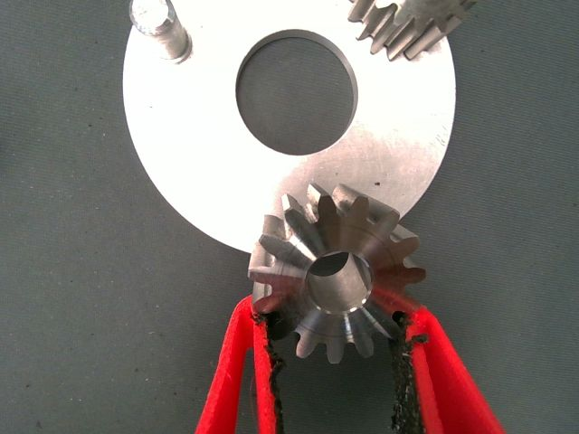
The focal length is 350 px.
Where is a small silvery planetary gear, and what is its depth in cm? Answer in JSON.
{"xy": [306, 261], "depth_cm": 8.2}
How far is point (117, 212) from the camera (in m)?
0.142
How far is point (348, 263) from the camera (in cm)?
10.1
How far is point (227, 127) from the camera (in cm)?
13.9
